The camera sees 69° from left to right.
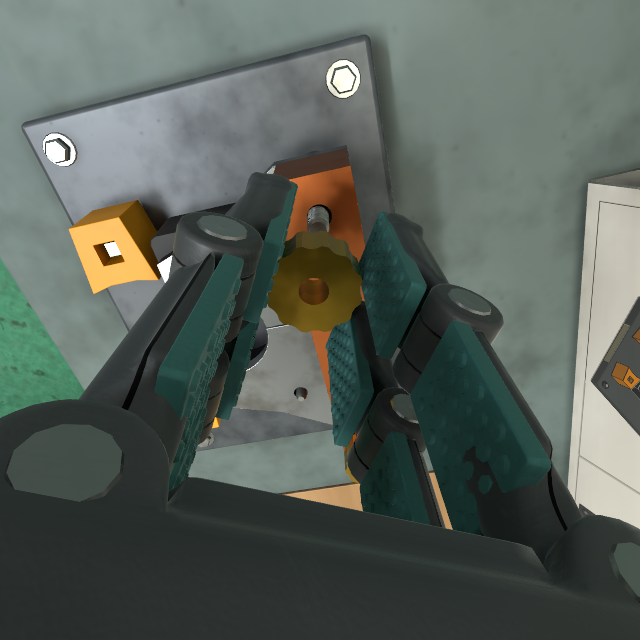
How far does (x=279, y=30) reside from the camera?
8.51 inches

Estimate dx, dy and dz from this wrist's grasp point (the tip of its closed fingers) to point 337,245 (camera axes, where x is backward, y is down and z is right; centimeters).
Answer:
(-0.3, -1.6, 0.7)

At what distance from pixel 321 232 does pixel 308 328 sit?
0.028 metres

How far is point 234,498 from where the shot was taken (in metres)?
0.043

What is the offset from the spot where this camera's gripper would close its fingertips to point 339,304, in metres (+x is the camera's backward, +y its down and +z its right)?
(-0.005, 0.001, 0.008)

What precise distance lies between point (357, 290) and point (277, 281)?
0.023m

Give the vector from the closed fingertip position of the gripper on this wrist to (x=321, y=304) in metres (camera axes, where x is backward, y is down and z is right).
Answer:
(-0.005, 0.001, 0.002)

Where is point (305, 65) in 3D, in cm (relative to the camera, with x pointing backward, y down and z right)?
(-20.6, -11.4, -0.6)

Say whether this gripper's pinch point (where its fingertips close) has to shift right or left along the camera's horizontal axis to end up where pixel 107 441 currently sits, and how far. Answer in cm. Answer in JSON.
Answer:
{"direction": "left", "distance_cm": 1.6}

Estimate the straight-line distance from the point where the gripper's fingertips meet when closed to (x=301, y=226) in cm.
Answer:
5.7

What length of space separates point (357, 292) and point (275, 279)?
0.024 m

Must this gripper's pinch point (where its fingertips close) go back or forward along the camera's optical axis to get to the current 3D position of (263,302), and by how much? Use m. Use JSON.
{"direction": "back", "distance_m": 0.031}

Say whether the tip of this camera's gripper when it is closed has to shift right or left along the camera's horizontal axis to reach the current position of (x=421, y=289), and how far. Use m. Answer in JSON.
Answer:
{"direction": "right", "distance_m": 0.023}

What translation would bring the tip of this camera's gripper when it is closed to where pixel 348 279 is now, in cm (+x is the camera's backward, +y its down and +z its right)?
(-0.1, -0.6, 1.0)

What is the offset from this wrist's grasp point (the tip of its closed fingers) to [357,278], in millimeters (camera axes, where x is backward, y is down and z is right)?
(-1, -6, 13)

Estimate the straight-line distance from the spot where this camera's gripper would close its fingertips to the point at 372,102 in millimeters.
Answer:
130

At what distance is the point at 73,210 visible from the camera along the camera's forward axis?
241 millimetres

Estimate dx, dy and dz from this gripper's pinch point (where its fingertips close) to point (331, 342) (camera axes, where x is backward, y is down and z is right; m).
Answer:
(-0.022, 0.013, 0.006)

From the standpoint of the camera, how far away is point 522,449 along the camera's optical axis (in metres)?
0.060

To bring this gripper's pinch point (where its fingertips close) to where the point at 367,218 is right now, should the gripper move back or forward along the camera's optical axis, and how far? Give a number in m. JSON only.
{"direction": "forward", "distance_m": 0.114}
